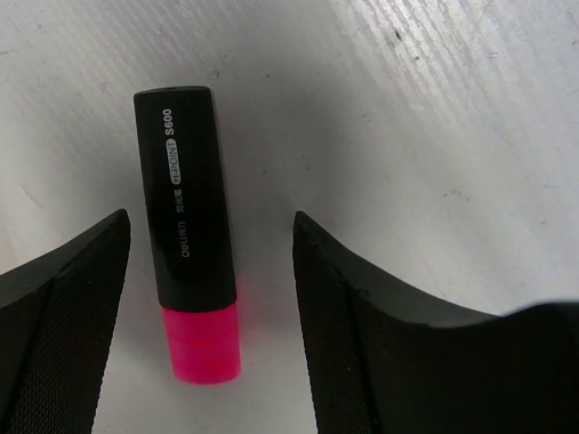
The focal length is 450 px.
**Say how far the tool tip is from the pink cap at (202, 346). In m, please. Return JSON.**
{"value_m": 0.043}

